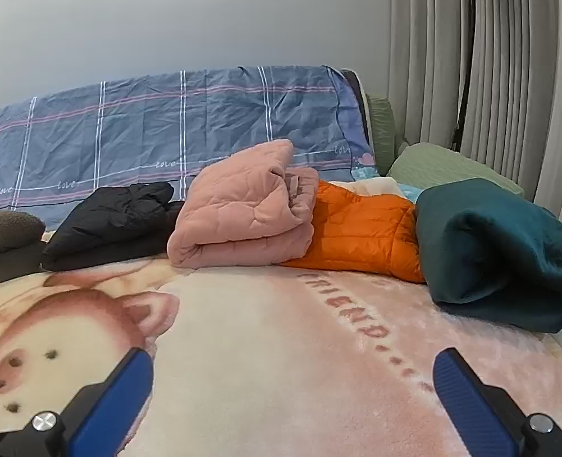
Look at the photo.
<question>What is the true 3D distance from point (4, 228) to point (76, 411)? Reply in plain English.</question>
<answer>The distance of point (4, 228) from point (76, 411) is about 0.613 m.</answer>
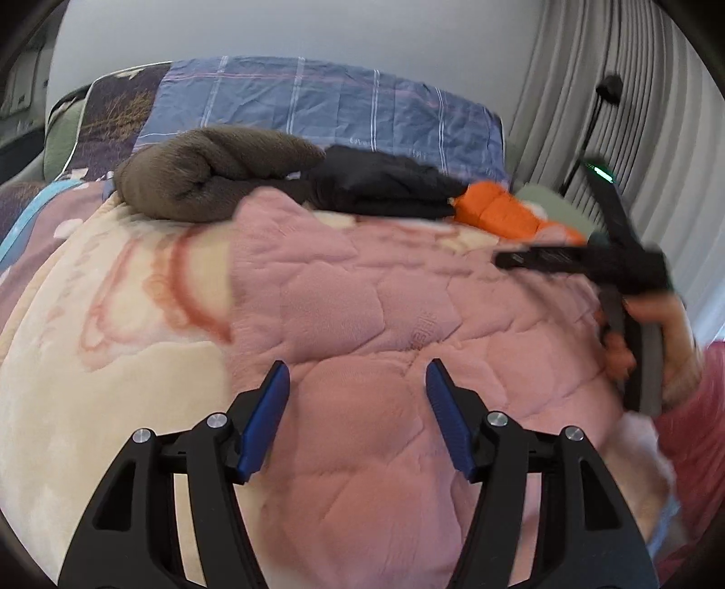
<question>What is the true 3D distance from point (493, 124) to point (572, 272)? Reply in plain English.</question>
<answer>The distance of point (493, 124) from point (572, 272) is about 1.356 m.</answer>
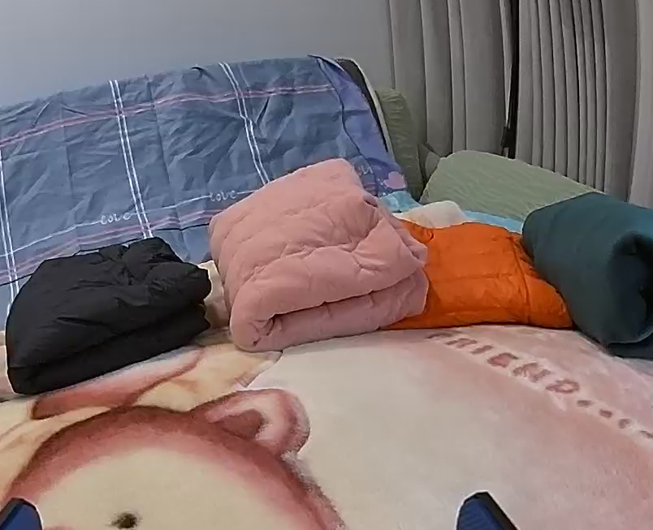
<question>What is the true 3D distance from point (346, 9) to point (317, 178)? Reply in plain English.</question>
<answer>The distance of point (346, 9) from point (317, 178) is about 1.198 m.</answer>
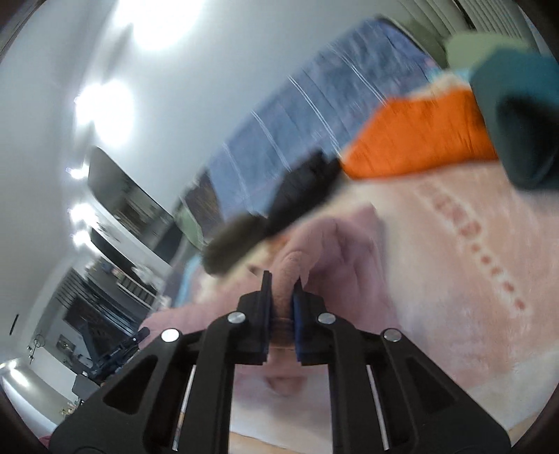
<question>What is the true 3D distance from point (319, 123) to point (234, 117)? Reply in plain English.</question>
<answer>The distance of point (319, 123) from point (234, 117) is about 0.641 m.</answer>
